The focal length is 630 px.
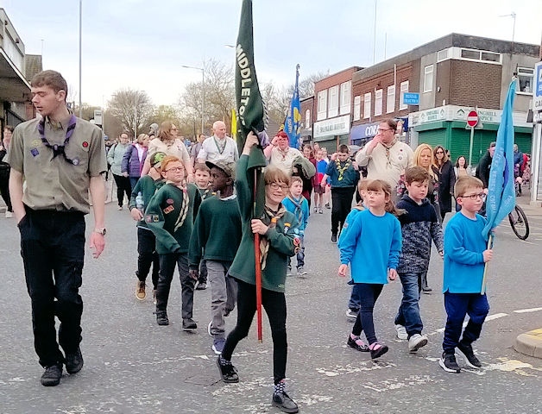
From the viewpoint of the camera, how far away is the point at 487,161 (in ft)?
39.8

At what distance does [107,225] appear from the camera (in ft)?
41.4

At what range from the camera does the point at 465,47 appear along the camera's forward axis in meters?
33.8

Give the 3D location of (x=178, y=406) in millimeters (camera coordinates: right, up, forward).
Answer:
(-567, -1222, 3836)

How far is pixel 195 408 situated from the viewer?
3814 mm

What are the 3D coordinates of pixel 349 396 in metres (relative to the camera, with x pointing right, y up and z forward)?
(0.51, -1.23, 4.08)

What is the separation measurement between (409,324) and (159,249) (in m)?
2.33

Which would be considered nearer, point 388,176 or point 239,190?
point 239,190

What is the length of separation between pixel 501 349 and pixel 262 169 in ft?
8.97

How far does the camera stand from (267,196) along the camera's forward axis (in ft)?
13.3

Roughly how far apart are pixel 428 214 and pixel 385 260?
872mm

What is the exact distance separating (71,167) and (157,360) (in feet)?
5.19

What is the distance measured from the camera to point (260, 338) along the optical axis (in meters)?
3.93

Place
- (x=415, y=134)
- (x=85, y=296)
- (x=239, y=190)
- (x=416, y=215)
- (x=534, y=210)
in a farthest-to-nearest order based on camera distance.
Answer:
(x=415, y=134), (x=534, y=210), (x=85, y=296), (x=416, y=215), (x=239, y=190)

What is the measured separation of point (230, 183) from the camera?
4941 mm

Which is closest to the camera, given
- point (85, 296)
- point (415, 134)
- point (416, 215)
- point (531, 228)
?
point (416, 215)

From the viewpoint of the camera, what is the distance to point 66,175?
416cm

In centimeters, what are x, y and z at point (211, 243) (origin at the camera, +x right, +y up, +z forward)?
(-47, -29, 495)

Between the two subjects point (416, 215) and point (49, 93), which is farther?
point (416, 215)

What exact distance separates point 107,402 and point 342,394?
149cm

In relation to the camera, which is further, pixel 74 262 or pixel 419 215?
pixel 419 215

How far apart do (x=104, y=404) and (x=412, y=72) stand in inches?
1419

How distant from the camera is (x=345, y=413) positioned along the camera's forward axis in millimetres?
3799
